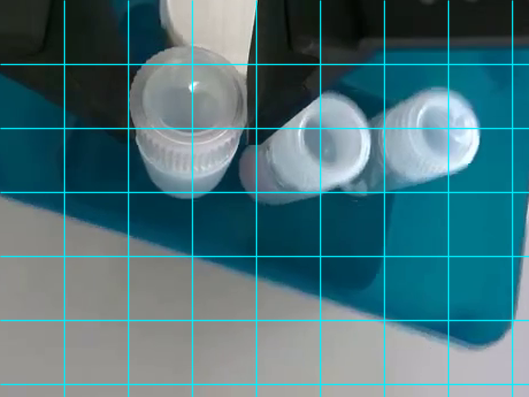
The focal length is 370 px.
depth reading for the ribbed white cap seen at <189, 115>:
91 mm
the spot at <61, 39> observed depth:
60 mm
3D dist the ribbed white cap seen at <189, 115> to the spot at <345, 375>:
154 mm
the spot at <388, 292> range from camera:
187 mm
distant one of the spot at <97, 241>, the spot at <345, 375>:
the spot at <345, 375>
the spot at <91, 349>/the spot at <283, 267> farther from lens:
the spot at <283, 267>
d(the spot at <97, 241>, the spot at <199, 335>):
63 mm
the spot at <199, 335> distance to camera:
167 mm
